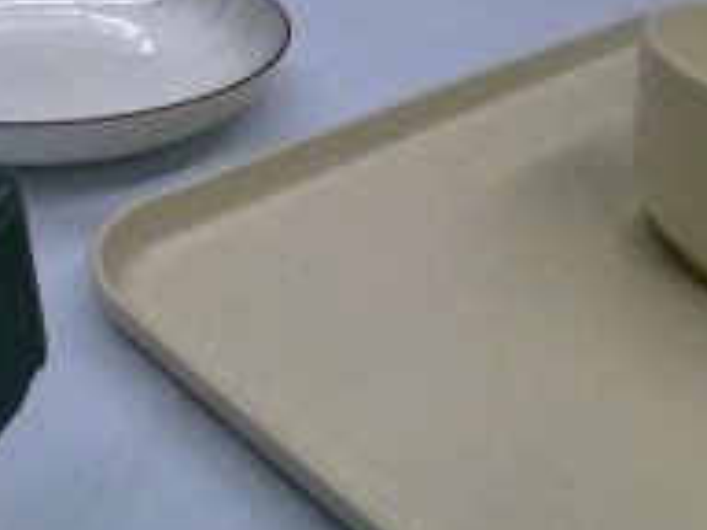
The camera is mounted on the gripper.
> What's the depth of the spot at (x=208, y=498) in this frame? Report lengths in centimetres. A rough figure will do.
17 centimetres
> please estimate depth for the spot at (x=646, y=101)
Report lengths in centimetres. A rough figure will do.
24 centimetres
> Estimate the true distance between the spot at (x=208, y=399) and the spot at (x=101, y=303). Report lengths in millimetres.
52 millimetres
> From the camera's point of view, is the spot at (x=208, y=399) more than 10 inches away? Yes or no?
No
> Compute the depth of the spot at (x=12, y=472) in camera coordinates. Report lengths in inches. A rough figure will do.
7 inches
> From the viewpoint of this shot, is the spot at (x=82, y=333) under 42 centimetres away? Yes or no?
Yes
